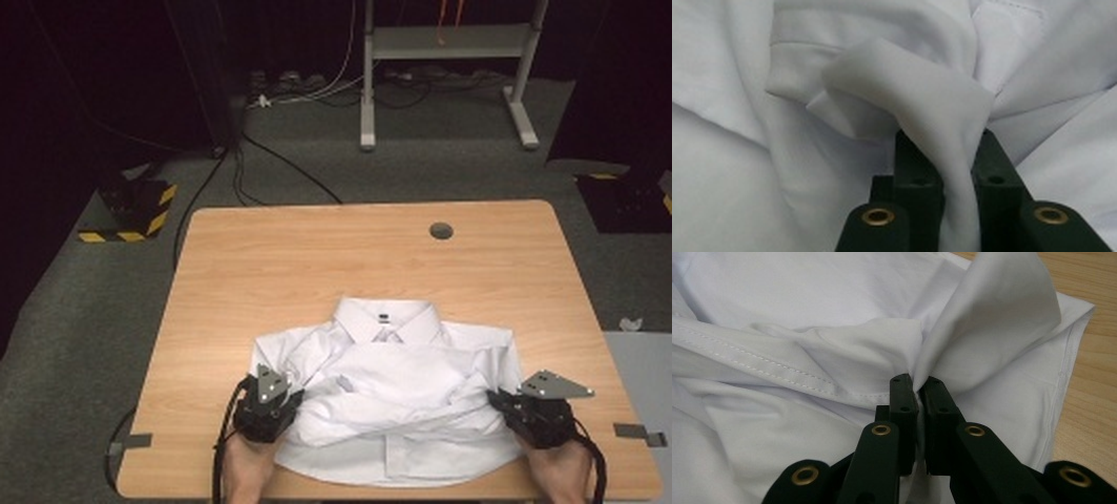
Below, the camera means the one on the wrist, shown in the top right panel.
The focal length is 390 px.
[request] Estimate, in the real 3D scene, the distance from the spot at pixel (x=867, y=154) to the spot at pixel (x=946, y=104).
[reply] It's about 35 millimetres.
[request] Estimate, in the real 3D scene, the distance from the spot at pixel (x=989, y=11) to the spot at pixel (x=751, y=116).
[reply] It's about 104 millimetres.
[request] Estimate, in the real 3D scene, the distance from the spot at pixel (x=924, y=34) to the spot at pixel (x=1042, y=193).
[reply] It's about 63 millimetres.
